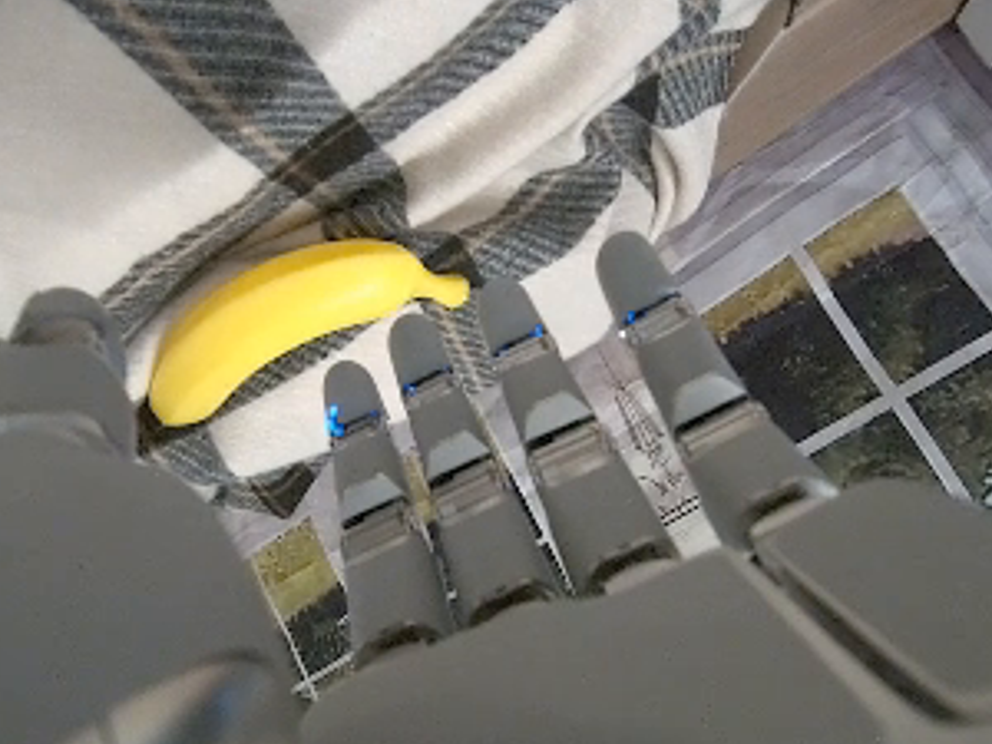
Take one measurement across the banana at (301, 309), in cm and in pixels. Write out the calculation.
Actual size ~ 13.4 cm
Endpoints: (152, 376), (418, 258)
Size in the image = sqrt((418 - 152)**2 + (376 - 258)**2) = 291 px
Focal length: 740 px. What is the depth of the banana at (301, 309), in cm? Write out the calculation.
Distance from the camera = focal length * actual size / size in the image = 740 * 13.4 / 291 = 34.1 cm
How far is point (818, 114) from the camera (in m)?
0.576
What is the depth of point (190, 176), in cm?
25.9
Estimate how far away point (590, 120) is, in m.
0.337
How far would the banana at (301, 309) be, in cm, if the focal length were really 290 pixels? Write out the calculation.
Distance from the camera = focal length * actual size / size in the image = 290 * 13.4 / 291 = 13.4 cm
